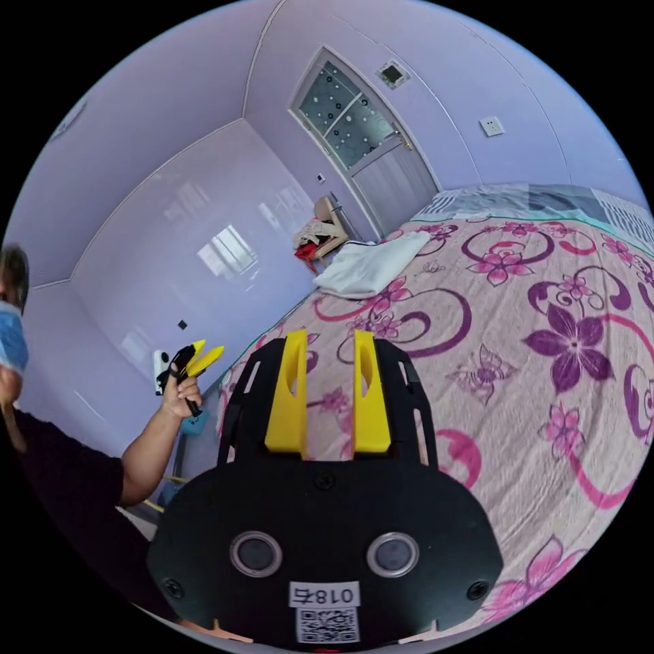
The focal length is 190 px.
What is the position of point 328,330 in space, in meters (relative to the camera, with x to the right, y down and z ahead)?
(-0.001, -0.006, 0.447)

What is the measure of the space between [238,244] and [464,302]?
2153mm

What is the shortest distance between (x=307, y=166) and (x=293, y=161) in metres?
0.226

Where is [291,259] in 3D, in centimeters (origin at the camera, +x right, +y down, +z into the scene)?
(-43.7, -84.3, 209.3)

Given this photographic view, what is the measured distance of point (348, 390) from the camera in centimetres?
29.2

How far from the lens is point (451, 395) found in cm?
19.4

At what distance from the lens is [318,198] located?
70.62 inches

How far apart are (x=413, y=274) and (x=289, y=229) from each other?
1.988m

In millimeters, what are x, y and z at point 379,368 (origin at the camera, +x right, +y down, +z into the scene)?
(24, 16, 89)

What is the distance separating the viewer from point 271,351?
0.325 feet

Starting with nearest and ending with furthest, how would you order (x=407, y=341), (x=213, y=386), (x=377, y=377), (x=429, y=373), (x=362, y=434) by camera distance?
(x=362, y=434), (x=377, y=377), (x=429, y=373), (x=407, y=341), (x=213, y=386)

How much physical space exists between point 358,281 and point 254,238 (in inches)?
72.94

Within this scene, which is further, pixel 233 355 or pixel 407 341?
pixel 233 355

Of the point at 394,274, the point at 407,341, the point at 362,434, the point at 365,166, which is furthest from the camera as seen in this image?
the point at 365,166

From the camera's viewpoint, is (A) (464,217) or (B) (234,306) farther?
(B) (234,306)

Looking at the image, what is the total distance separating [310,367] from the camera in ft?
1.262

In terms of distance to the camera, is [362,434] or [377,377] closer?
[362,434]

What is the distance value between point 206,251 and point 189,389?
77.34 inches

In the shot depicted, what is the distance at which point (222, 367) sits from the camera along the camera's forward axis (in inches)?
84.05

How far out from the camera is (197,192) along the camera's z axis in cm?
142.6

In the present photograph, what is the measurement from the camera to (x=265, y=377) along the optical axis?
8.4 centimetres

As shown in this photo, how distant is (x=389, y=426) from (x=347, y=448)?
0.190 meters

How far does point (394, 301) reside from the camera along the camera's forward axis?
1.281ft
